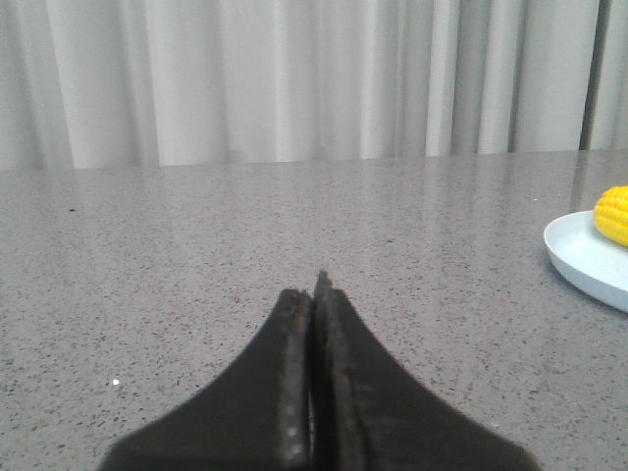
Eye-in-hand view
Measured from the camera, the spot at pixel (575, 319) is 30.0 cm away.
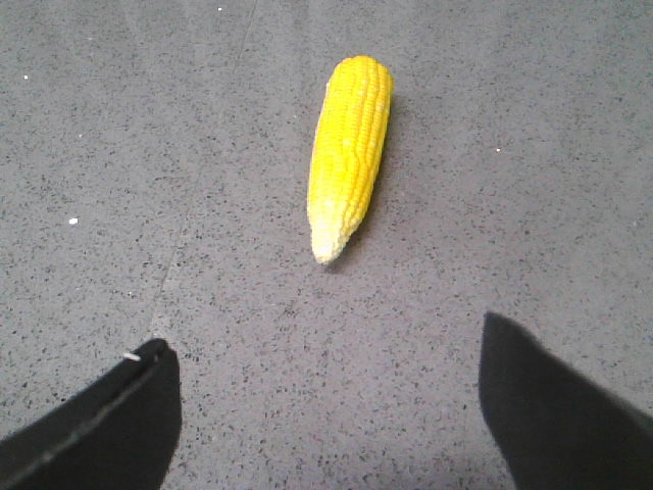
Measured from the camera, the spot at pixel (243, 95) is 44.2 cm away.
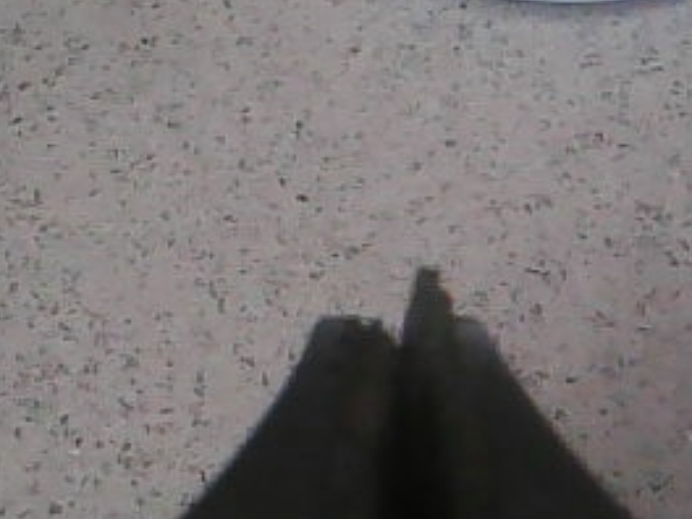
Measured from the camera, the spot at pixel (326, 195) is 33.1 cm away.
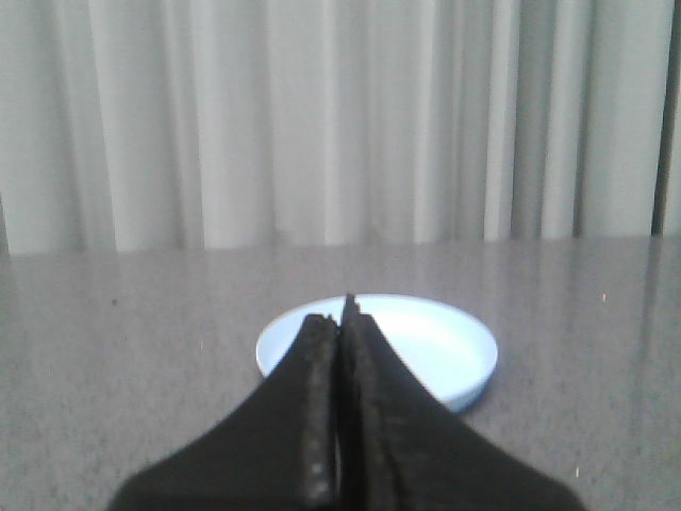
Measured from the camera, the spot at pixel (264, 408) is 7.8 cm away.
